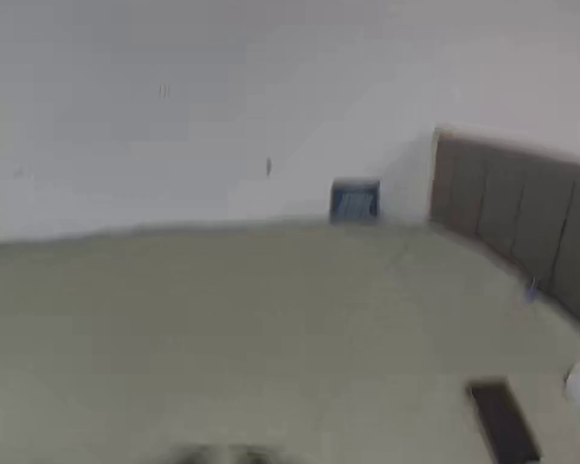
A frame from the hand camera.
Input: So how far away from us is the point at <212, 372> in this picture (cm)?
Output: about 43.9cm
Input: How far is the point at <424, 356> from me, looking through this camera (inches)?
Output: about 18.9in
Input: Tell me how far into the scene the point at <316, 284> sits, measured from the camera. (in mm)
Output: about 713mm
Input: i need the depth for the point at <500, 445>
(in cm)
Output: about 31.5cm
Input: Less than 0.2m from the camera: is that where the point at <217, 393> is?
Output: no
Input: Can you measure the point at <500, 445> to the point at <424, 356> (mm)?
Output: about 183mm
